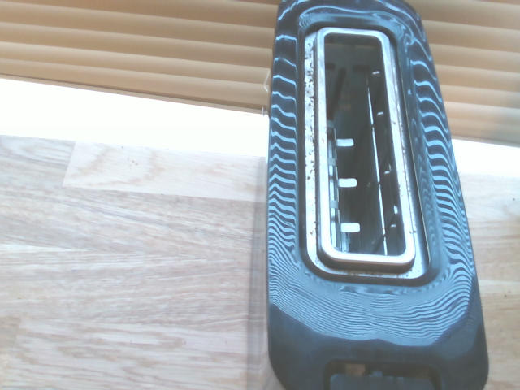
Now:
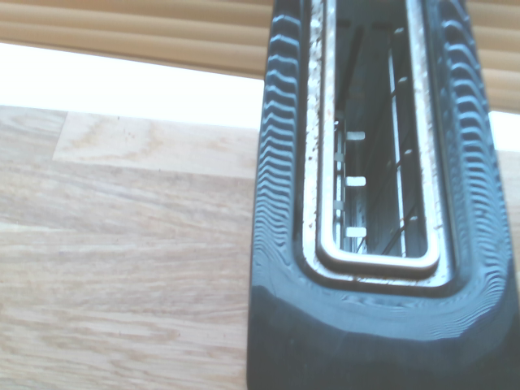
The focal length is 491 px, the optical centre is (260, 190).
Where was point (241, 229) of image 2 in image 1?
[238, 246]
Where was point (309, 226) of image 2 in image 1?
[311, 233]
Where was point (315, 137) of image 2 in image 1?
[312, 161]
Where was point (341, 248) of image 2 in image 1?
[337, 247]
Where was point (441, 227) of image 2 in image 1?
[415, 232]
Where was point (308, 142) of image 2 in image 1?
[307, 164]
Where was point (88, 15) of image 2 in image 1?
[93, 55]
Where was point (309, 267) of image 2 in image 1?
[313, 265]
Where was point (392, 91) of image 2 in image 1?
[371, 123]
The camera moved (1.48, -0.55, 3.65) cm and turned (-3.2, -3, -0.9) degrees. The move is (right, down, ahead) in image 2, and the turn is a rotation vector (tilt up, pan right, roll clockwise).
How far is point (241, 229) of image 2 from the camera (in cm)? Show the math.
Match in image 1: (238, 246)
Lens distortion: small
With the camera's turn undone = (238, 246) rotated by (3.2, 3, 0.9) degrees = (263, 218)
Disparity in x = 263 - 241 = 22 px
Pixels from centre = 263 - 260 = 3 px
Depth = (focal length * move right - pixels from centre * move ahead) / disparity = (491 * 1.48 - 3 * 3.65) / 22 = (726.68 - 10.95) / 22 = 715.73 / 22 = 32.5 cm
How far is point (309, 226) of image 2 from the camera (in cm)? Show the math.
Match in image 1: (311, 233)
Lens distortion: small
With the camera's turn undone = (311, 233) rotated by (3.2, 3, 0.9) degrees = (336, 207)
Disparity in x = 336 - 309 = 27 px
Pixels from centre = 336 - 260 = 76 px
Depth = (focal length * move right - pixels from centre * move ahead) / disparity = (491 * 1.48 - 76 * 3.65) / 27 = (726.68 - 277.4) / 27 = 449.28 / 27 = 16.6 cm
